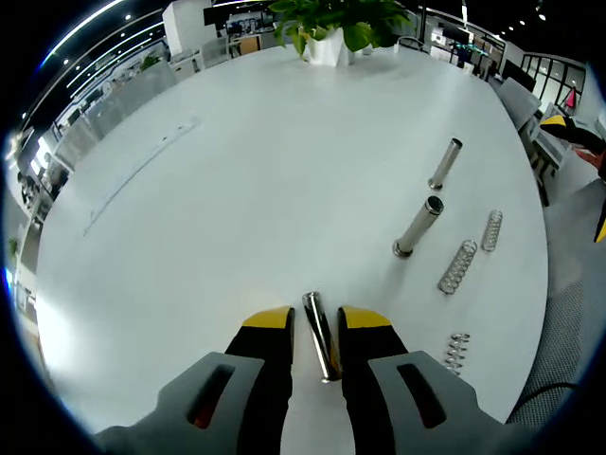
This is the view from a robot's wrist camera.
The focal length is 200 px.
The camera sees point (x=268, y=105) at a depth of 28.5 centimetres.
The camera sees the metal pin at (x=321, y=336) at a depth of 10.7 centimetres.
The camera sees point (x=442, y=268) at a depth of 13.1 centimetres.
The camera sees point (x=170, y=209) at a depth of 17.4 centimetres.
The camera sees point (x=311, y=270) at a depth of 13.8 centimetres.
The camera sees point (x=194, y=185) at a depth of 19.1 centimetres.
